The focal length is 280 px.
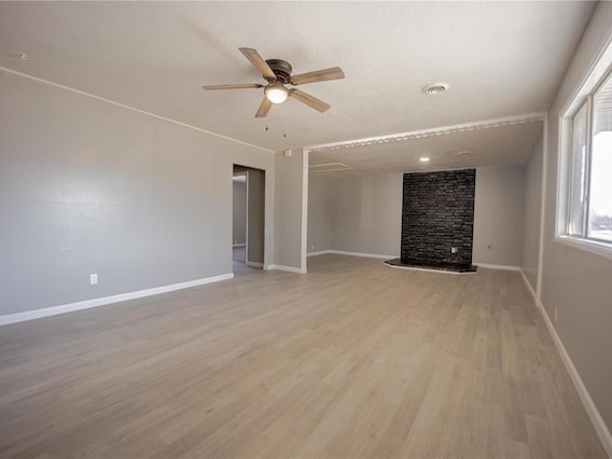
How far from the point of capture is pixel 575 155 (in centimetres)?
249

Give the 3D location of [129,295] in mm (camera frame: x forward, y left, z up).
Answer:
(3825, 2354, -889)

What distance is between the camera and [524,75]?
8.56ft

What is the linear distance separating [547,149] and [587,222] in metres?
1.69

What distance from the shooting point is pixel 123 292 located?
3.76 m

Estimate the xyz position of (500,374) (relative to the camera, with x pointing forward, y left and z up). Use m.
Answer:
(2.03, -1.42, -1.06)

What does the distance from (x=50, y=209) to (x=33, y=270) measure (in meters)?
0.67

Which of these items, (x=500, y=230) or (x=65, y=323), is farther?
(x=500, y=230)

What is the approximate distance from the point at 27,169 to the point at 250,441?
3.47m

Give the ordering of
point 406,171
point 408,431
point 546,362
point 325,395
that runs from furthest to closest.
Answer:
point 406,171 > point 546,362 > point 325,395 > point 408,431

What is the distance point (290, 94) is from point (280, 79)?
0.50 feet

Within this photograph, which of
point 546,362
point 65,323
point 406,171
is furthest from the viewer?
point 406,171

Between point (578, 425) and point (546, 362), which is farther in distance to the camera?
point (546, 362)

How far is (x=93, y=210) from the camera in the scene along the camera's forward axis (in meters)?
3.46

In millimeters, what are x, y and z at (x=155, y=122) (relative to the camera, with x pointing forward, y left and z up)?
(3988, 2097, 1499)

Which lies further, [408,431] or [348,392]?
[348,392]

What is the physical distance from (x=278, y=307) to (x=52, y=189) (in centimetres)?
286

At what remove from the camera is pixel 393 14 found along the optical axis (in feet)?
6.17

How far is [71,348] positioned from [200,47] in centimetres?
273

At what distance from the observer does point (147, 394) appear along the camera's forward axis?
70.8 inches

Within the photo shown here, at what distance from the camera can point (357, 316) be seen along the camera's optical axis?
3279mm

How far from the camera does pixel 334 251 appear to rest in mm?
9240

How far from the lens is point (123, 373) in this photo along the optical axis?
80.7 inches
